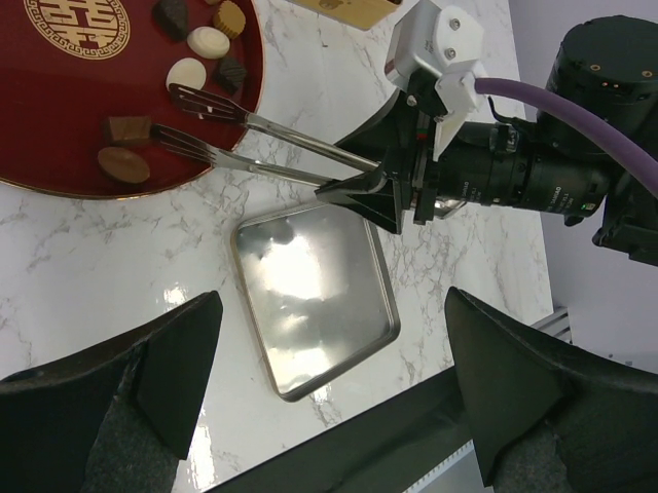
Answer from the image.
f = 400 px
> Where along the depth axis is pixel (175, 146), counting from the camera? (Unit: cm)
That's 33.2 centimeters.
> Please compute the straight-line distance between pixel (254, 323) and pixel (612, 266). (Unit: cm)
72.3 centimeters
> By how much does the camera's distance to pixel (388, 59) exceed its distance to pixel (519, 377)? (Unit: cm)
Around 12.8 centimeters deeper.
> Check which of pixel (254, 323) and pixel (384, 378) is farther from the camera.
Probably pixel (384, 378).
